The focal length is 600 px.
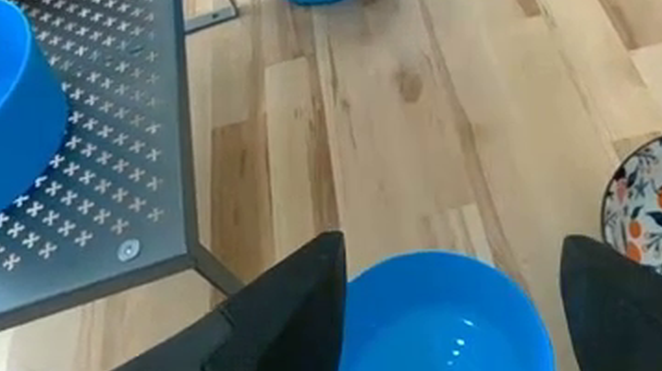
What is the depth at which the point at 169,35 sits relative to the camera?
0.319 metres

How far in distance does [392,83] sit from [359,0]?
0.102 meters

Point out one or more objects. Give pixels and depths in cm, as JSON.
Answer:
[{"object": "blue bowl", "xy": [433, 366], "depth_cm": 32.6}]

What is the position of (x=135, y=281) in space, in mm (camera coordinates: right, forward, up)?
(-76, 250, -38)

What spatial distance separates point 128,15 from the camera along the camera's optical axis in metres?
0.337

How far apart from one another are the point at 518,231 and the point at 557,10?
0.192m

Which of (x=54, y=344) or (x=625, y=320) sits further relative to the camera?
(x=54, y=344)

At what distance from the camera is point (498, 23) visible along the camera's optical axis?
44.6 centimetres

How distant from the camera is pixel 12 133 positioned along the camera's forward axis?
0.848 feet

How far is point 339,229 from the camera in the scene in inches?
15.38

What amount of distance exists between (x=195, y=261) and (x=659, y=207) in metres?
0.253

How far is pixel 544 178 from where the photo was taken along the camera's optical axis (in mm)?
368

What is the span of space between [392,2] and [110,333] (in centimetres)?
32.1

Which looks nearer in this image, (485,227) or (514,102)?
(485,227)

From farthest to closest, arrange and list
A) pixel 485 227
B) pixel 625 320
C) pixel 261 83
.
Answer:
pixel 261 83
pixel 485 227
pixel 625 320

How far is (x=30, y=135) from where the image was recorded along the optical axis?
0.269 m

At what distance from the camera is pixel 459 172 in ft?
1.270

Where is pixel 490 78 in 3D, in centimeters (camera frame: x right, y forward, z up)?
(11.6, 42.0, 7.8)
